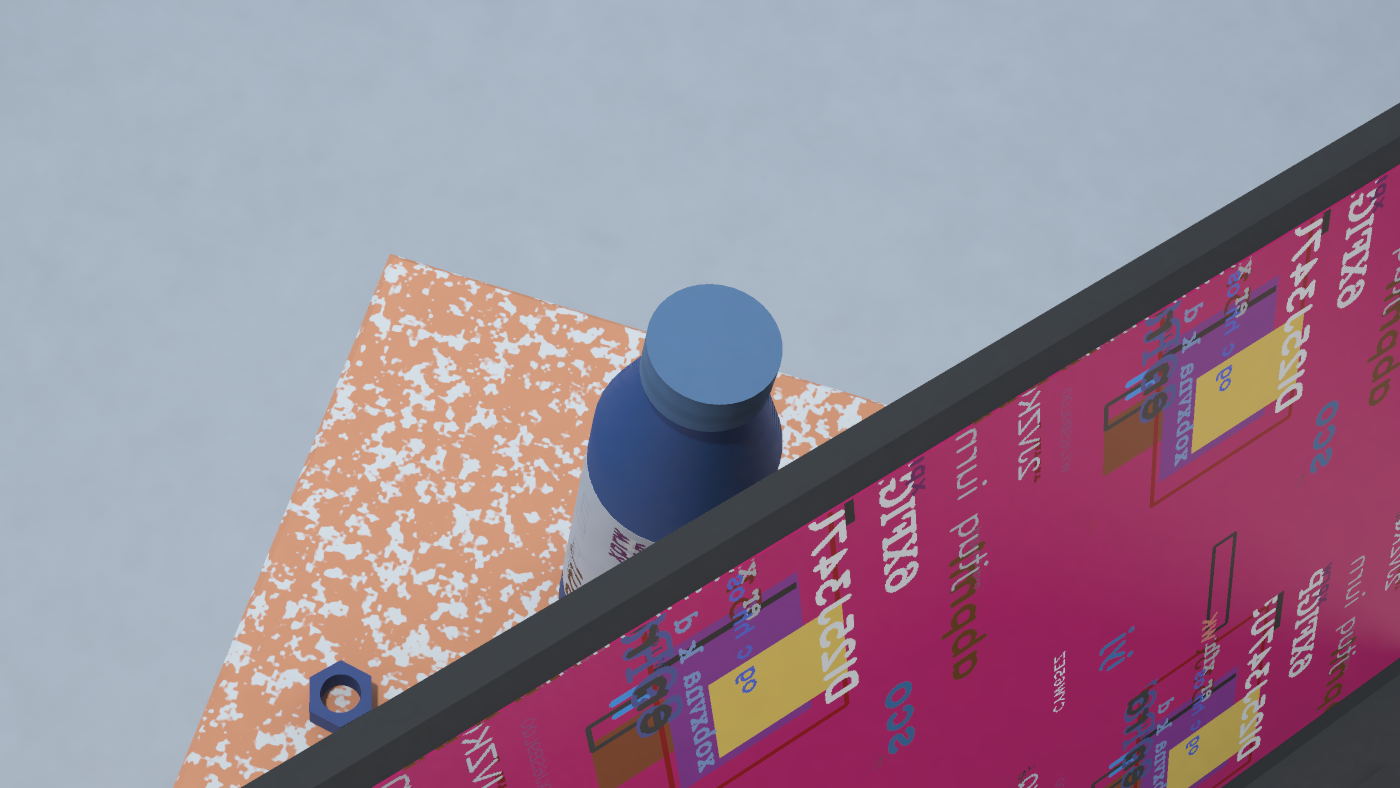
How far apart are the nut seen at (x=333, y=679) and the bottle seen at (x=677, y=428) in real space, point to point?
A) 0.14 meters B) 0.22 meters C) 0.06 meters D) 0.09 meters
A
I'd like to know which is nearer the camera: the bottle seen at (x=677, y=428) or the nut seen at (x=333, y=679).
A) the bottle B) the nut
A
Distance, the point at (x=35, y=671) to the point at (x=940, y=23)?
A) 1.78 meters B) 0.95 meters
B
